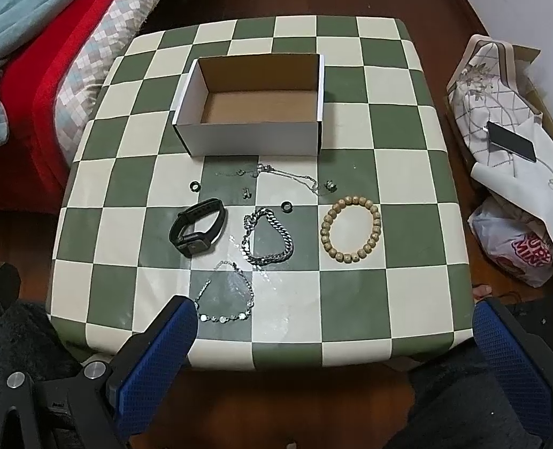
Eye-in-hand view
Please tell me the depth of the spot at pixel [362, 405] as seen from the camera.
67.6 centimeters
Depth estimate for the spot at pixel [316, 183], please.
39.8 centimeters
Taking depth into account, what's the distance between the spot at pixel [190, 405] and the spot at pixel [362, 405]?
41.7 centimeters
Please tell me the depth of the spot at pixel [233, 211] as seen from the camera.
39.7 centimeters
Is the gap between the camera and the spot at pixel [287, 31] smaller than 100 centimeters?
yes
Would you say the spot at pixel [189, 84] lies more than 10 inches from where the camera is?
yes
